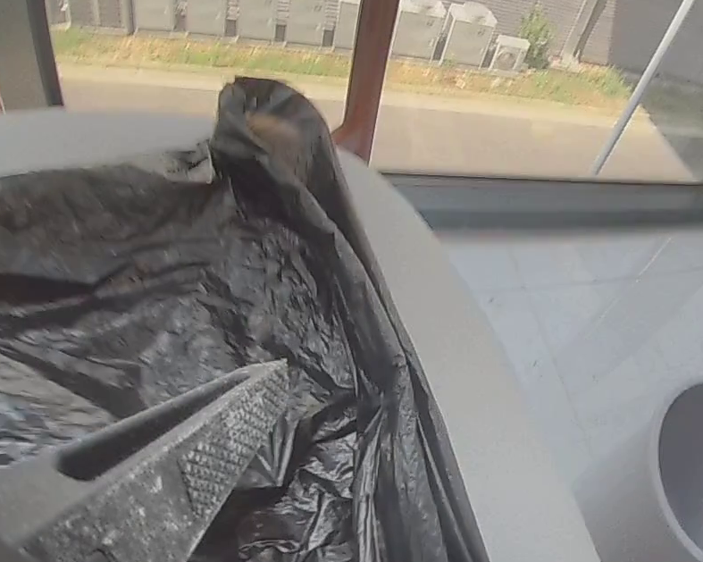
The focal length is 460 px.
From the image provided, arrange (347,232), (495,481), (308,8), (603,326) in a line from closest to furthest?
1. (495,481)
2. (347,232)
3. (308,8)
4. (603,326)

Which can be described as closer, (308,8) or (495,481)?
(495,481)

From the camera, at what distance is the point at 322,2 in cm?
56.3

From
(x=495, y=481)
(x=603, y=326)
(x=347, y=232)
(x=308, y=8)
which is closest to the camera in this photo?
(x=495, y=481)

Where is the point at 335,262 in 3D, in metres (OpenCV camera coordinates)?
(-0.007, -0.008, 0.220)

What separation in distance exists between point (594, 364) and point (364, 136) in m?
0.567

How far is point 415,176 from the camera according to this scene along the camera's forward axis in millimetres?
837

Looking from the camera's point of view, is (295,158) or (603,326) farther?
(603,326)

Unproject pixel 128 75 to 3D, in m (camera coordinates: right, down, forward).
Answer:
(-0.349, -0.280, 0.645)

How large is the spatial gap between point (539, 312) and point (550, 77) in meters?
0.408

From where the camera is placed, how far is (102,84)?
654 mm

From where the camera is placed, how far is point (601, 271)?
82.5 cm

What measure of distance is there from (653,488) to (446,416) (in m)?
0.321

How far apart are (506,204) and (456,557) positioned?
762 mm

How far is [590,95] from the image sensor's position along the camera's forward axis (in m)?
0.706

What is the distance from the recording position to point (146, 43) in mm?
605

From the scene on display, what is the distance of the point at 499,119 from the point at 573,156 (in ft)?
0.678

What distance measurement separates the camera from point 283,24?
1.937ft

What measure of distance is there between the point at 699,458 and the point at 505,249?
1.577 feet

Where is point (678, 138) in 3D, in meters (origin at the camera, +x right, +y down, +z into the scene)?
(0.701, -0.281, 0.804)

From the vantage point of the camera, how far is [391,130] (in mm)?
756

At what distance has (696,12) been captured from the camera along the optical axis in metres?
0.553

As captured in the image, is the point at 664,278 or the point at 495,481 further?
the point at 664,278
